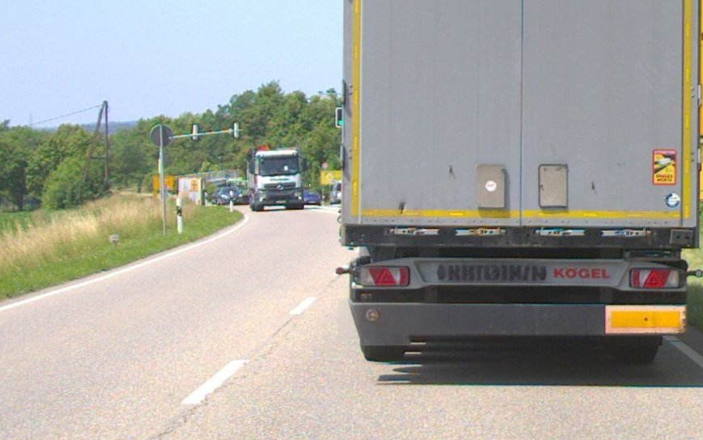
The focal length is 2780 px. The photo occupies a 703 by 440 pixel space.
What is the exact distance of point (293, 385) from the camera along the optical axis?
66.0 feet

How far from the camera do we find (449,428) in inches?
663

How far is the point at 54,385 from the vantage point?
68.5 feet

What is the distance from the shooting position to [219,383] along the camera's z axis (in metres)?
20.3

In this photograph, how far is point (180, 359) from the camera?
937 inches

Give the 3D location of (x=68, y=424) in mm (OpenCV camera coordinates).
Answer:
(-1761, 1266, 17489)

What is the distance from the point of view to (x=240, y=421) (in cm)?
1727

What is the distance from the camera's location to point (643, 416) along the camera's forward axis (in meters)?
17.9

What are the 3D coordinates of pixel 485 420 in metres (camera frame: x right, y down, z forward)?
(0.84, 1.24, 17.44)

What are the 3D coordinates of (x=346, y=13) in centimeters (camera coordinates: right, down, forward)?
(-3, -140, 1901)

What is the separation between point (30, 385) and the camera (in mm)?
20708

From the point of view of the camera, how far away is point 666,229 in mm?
18983
